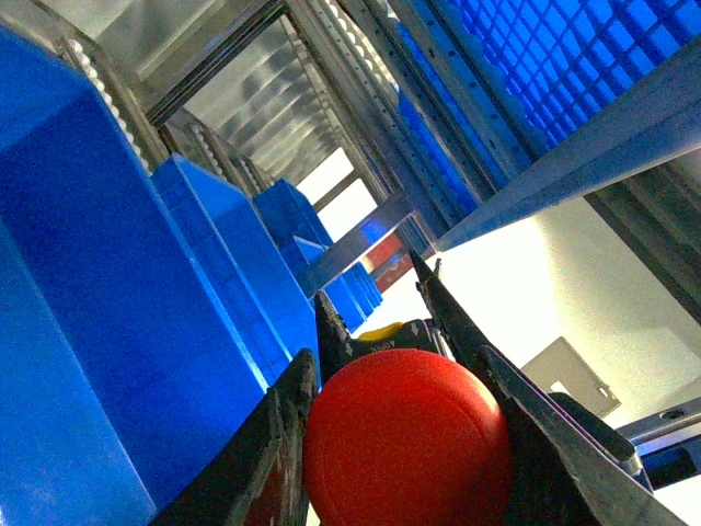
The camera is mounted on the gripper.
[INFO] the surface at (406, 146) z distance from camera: 85.0 centimeters
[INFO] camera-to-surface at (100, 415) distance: 43.6 centimeters
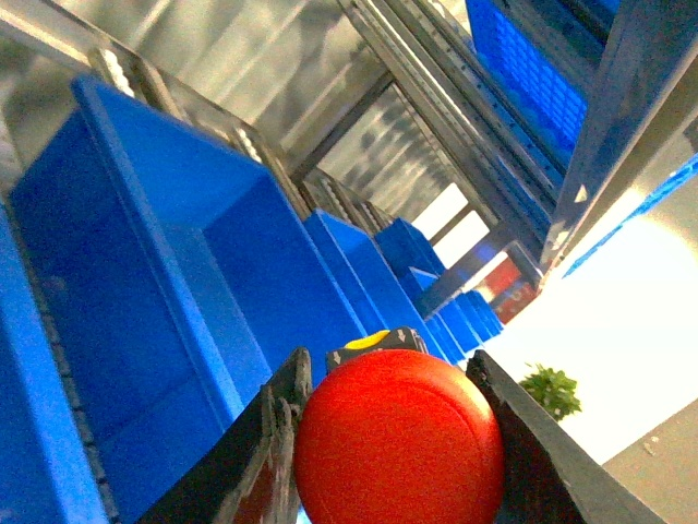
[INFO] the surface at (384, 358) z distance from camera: 8.0 centimeters
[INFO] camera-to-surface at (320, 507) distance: 7.4 centimeters
